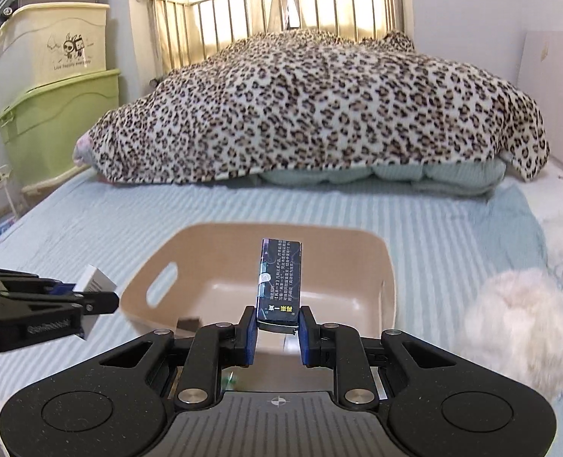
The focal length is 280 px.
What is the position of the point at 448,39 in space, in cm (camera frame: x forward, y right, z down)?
(89.2, 74.8, -87.1)

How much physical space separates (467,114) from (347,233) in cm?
46.7

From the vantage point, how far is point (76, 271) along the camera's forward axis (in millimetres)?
499

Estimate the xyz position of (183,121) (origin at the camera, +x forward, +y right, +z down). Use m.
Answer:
(0.751, -0.283, -0.316)

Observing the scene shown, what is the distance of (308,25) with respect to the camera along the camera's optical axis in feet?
5.115

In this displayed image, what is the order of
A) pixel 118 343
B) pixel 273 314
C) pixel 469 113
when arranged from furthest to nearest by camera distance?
pixel 469 113
pixel 118 343
pixel 273 314

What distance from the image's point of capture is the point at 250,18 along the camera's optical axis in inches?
62.40

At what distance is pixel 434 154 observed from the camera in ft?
1.930

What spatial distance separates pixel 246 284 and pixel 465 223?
502 millimetres

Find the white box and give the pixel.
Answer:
(95, 280)

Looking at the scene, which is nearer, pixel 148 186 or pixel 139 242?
pixel 139 242

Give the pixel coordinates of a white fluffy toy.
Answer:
(518, 324)

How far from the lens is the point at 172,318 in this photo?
38.1cm

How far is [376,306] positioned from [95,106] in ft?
5.097

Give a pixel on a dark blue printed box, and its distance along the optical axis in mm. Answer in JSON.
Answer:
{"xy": [280, 278], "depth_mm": 133}

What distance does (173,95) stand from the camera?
0.791 metres

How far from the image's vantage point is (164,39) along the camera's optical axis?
4.676 feet

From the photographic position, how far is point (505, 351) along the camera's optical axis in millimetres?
195

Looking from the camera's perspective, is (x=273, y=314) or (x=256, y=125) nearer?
(x=273, y=314)

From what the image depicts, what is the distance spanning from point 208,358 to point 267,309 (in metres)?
0.053
